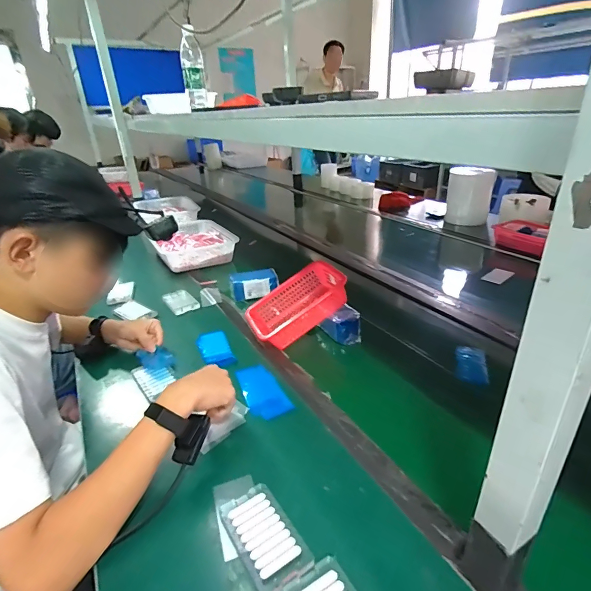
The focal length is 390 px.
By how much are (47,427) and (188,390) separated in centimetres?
30.2

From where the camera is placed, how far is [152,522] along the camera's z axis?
19.38 inches

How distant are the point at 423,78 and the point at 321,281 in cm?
53.6

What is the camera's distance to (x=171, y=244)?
4.607ft

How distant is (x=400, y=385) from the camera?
771 millimetres

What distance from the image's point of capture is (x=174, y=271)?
1240 mm

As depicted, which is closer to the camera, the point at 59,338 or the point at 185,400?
the point at 185,400

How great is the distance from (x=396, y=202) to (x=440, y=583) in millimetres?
1744

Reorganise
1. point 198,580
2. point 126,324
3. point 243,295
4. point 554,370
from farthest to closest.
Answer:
point 243,295, point 126,324, point 198,580, point 554,370

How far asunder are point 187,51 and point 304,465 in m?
1.19

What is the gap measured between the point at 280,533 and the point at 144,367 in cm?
44.4

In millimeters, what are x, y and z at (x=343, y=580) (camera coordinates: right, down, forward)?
(51, 307, 415)

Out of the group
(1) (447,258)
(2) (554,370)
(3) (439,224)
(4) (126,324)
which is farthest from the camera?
(1) (447,258)

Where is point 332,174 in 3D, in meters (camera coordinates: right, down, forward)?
(0.227, -0.733, 2.339)

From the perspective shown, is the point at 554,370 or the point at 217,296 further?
the point at 217,296

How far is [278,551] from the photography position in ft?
1.46

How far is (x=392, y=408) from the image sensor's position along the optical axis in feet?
2.51

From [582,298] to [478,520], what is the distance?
0.25 meters

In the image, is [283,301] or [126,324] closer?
[126,324]

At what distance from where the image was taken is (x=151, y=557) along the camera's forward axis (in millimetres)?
457

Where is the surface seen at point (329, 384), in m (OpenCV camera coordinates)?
(0.075, 0.198, 0.857)

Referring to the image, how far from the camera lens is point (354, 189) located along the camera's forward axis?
216.8 cm

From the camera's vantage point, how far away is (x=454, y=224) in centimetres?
166.3
